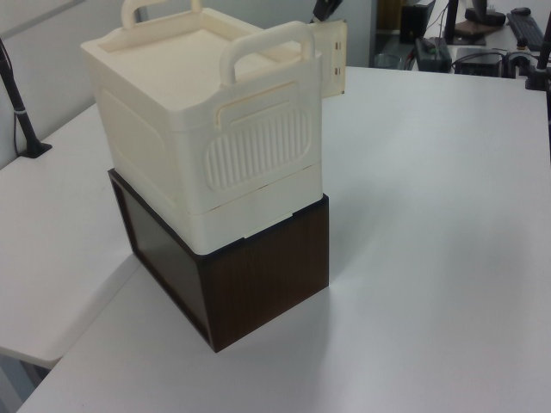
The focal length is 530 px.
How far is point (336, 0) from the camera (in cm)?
101.9
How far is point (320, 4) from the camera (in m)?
1.004
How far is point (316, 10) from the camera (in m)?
1.026
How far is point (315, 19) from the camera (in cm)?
105.6
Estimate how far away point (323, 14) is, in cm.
101.9
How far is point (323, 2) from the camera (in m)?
0.989
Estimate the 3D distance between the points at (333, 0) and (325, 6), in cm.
2.9
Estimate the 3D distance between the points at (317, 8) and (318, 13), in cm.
1.6
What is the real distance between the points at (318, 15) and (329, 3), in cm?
5.2
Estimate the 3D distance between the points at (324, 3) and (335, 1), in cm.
4.0
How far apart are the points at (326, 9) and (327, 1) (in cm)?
1.7
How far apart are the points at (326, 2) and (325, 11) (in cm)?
2.4
